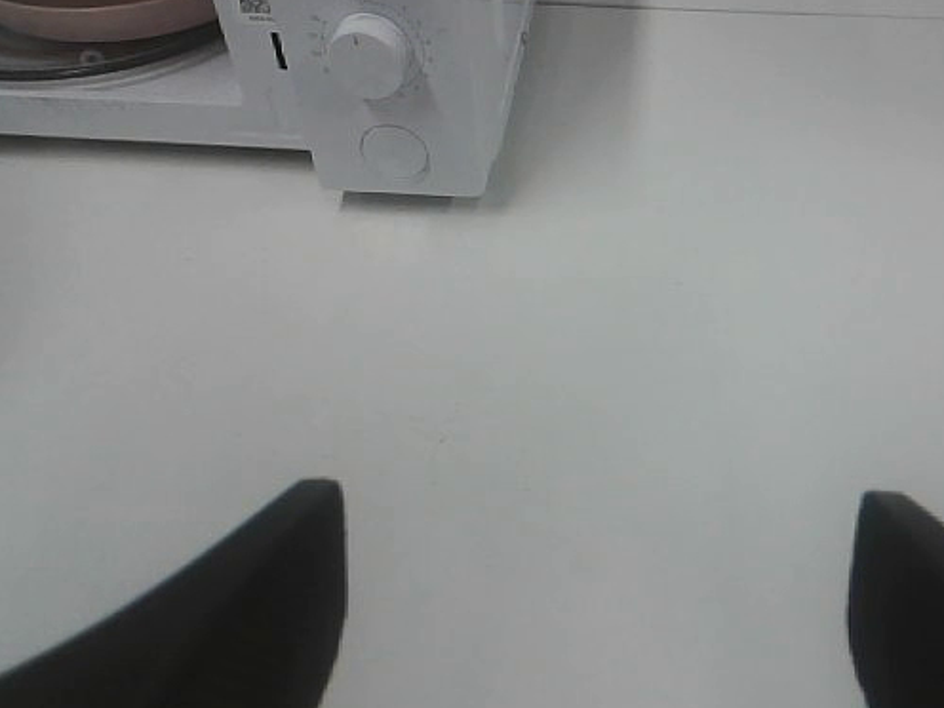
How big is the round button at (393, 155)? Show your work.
True span ~ 3.5 cm
Edges: (362, 155), (427, 155)
Span in pixels = 427 - 362 = 65 px
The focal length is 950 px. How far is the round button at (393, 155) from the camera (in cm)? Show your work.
Depth = focal length * true span / span in pixels = 950 * 3.5 / 65 = 51.2 cm
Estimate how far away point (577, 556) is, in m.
0.39
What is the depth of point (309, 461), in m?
0.42
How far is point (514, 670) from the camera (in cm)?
35.6
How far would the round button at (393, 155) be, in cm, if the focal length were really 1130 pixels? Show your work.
Depth = focal length * true span / span in pixels = 1130 * 3.5 / 65 = 60.8 cm
